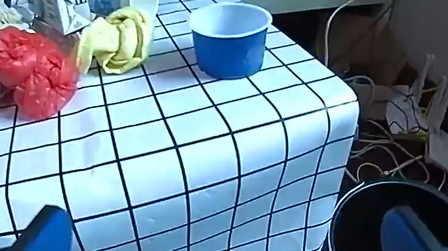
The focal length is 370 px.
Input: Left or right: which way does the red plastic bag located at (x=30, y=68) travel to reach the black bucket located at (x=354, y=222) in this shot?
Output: Right
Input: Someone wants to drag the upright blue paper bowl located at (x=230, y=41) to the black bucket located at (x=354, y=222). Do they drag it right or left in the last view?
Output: Right
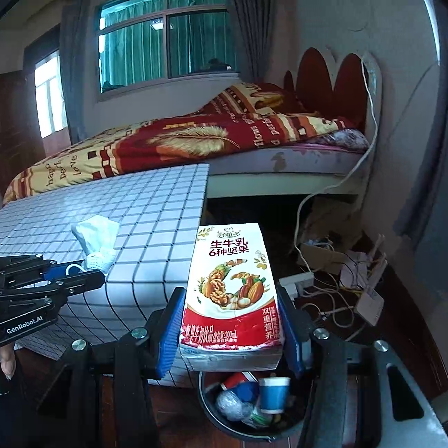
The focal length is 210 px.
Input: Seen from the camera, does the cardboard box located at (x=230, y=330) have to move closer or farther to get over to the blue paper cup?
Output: Farther
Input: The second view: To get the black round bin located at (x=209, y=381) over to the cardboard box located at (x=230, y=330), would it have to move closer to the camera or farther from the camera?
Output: Closer
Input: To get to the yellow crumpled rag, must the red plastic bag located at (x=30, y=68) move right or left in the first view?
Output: Right
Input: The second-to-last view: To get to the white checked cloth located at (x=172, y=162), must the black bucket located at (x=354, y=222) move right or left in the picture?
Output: Left
